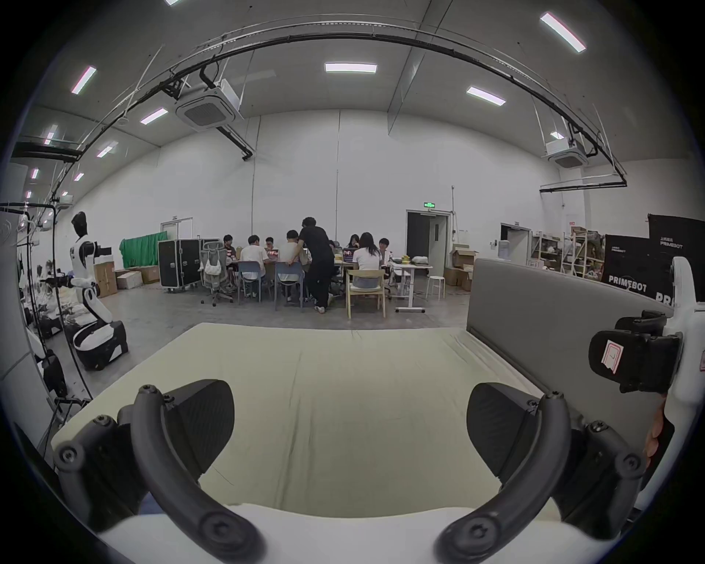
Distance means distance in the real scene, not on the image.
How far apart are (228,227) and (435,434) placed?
22.549ft

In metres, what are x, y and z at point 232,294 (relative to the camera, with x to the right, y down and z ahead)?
(-2.491, 0.240, 3.850)

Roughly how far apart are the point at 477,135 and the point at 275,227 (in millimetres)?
7655

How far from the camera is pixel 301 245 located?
298.3cm

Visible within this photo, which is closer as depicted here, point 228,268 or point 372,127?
point 228,268

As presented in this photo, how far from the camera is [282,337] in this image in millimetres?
1211

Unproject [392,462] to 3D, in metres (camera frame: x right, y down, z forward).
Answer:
(0.110, 0.498, 0.431)

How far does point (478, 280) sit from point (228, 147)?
7581 millimetres

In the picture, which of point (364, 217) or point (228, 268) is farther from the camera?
point (364, 217)

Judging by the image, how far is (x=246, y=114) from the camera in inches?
182.56

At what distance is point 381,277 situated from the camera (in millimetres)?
2905

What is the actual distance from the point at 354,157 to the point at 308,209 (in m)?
2.056

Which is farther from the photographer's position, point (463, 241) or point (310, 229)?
point (463, 241)

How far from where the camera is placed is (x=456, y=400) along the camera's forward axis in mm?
668

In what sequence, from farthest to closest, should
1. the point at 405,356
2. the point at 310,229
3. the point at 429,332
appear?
the point at 310,229
the point at 429,332
the point at 405,356

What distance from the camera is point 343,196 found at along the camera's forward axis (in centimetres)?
564.5

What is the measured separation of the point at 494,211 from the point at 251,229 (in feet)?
26.419

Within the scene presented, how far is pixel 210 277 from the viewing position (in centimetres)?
311.9

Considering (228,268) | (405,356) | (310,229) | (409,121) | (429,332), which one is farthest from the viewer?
(409,121)

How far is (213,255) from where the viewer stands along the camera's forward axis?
3.049 metres

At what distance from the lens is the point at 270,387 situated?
73.8cm

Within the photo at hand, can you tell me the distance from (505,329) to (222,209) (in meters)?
7.128

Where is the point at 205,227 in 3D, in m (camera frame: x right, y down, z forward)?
(-4.754, -1.780, 5.500)
